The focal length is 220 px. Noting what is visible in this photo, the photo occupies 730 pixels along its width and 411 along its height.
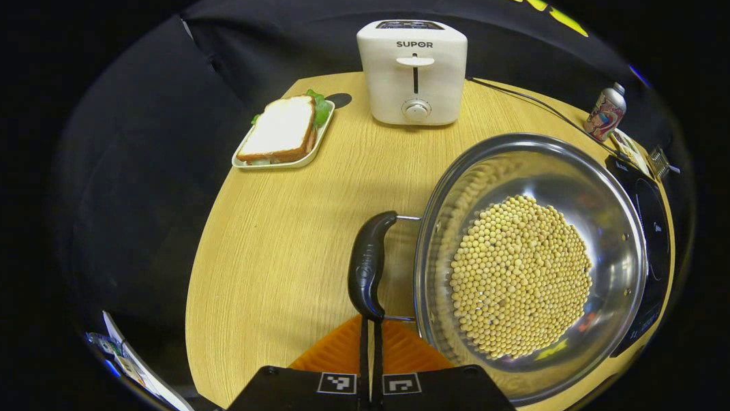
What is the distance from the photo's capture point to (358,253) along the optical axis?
0.13 m

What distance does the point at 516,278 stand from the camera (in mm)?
157

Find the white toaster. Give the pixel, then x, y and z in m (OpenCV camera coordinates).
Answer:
[412,71], at (0.048, -0.168, 0.193)

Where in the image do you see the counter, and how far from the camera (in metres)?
(268, 249), 0.218 metres

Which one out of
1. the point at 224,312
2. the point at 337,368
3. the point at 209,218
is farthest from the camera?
the point at 209,218

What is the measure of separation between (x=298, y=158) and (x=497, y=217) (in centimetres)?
23.8

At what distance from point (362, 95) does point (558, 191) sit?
1.120 feet

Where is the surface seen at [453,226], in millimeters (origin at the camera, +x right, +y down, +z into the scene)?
(77, 20, 177)

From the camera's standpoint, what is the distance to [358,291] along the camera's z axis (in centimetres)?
12.1

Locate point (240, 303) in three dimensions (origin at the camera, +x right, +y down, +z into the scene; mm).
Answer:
(-140, 117, 188)

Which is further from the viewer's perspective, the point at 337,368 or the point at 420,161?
the point at 420,161

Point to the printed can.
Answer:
(604, 113)

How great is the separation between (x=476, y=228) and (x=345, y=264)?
0.434ft

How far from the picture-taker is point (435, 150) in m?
0.25

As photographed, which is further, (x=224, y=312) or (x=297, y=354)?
(x=224, y=312)

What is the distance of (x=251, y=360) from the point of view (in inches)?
5.98

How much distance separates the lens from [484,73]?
1.216 ft

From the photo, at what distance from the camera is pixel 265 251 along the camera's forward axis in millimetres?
217

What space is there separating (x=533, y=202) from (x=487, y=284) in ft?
0.39

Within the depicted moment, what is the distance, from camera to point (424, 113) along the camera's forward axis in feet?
0.77
